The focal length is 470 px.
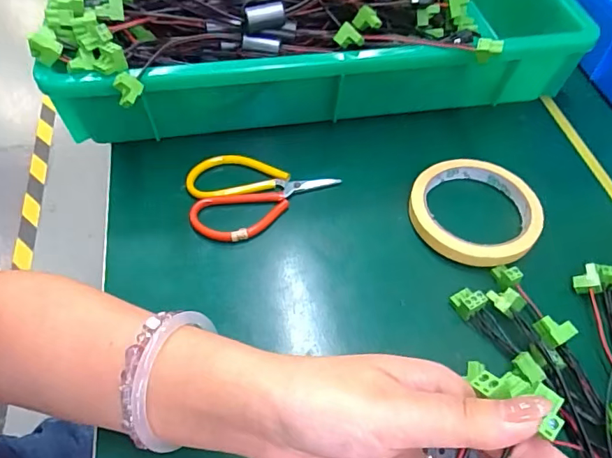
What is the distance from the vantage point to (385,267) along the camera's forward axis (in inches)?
13.44

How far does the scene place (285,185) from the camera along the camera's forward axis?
0.371 meters

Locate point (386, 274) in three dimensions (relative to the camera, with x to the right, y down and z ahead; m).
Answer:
(0.057, 0.032, 0.336)

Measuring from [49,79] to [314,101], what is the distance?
0.632ft

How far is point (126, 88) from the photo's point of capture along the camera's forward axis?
0.313m

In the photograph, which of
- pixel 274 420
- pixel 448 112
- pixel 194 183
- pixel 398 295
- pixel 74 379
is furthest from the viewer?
pixel 448 112

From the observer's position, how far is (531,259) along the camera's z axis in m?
0.396

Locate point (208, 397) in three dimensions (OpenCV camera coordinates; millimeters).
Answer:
(-41, 71, 198)

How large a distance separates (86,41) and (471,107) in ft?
1.056

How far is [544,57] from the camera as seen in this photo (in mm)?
385

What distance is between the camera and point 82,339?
0.757 feet

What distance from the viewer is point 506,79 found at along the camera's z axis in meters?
0.402

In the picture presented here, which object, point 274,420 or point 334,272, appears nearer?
point 274,420

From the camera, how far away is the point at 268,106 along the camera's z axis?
1.273 ft

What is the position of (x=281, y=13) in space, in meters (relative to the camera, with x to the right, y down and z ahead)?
(-0.018, -0.156, 0.344)

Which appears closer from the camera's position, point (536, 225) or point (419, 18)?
point (536, 225)

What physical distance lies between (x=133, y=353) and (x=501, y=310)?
22.3 centimetres

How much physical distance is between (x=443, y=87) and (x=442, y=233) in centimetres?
14.0

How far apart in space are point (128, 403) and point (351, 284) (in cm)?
16.6

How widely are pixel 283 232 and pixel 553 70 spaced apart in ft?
0.895

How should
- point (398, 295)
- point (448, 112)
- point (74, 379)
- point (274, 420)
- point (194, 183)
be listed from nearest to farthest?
point (274, 420) → point (74, 379) → point (398, 295) → point (194, 183) → point (448, 112)

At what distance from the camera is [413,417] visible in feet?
0.533

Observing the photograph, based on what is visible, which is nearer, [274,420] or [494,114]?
[274,420]
